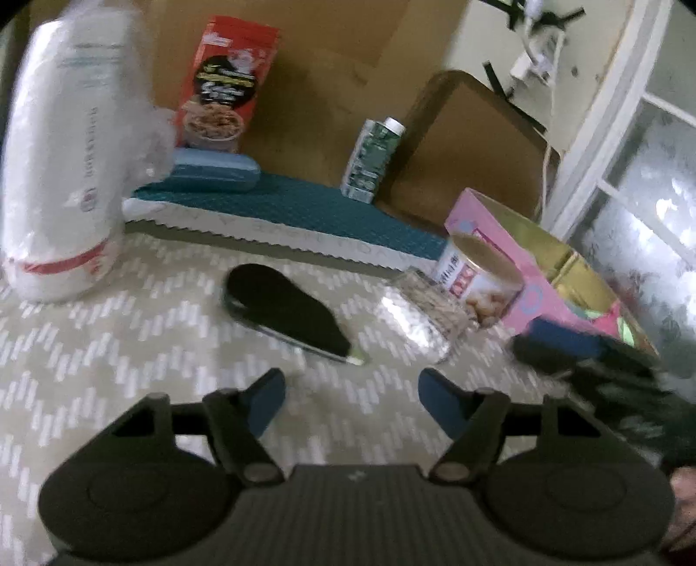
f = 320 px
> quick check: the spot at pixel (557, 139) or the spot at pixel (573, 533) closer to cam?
The spot at pixel (573, 533).
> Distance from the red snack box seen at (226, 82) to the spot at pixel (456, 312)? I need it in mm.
326 mm.
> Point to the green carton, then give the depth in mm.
(373, 160), 429 mm
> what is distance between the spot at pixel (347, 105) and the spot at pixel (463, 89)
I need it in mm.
199 mm.
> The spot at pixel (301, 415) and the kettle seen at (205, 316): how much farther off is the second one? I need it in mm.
I can't find the kettle in this picture.
